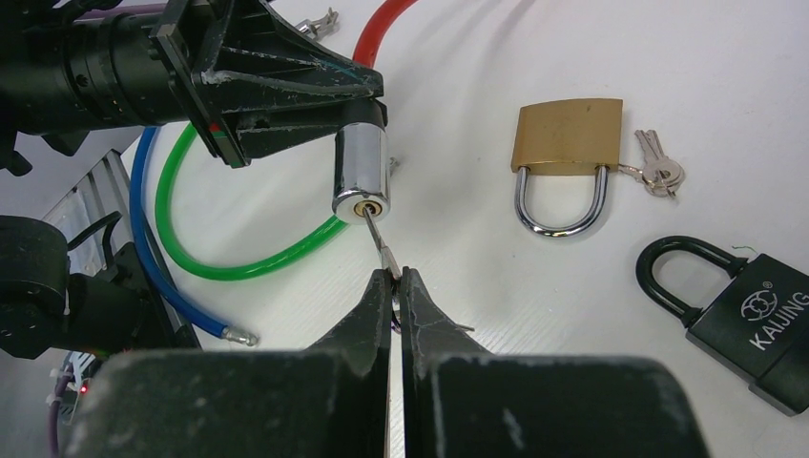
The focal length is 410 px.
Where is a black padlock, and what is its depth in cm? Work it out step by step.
Position in the image: (748, 329)
Opposite edges: (706, 351), (779, 262)
Span in the image = sqrt((779 - 706)^2 + (351 - 262)^2) = 115 px
True span: about 5.3 cm
Distance from the camera = focal length * true span / span in the image = 410 * 5.3 / 115 = 18.9 cm
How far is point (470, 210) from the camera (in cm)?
29.6
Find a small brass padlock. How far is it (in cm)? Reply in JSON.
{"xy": [569, 129], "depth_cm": 27.1}
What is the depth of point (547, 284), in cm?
25.2
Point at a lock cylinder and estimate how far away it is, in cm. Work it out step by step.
Position in the image: (361, 142)
Opposite edges: (335, 161), (388, 161)
Span in the image = 388 - 335 = 53 px
True span: about 2.3 cm
Distance from the camera = focal length * true span / span in the image = 410 * 2.3 / 53 = 17.8 cm
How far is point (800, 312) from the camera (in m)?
0.176
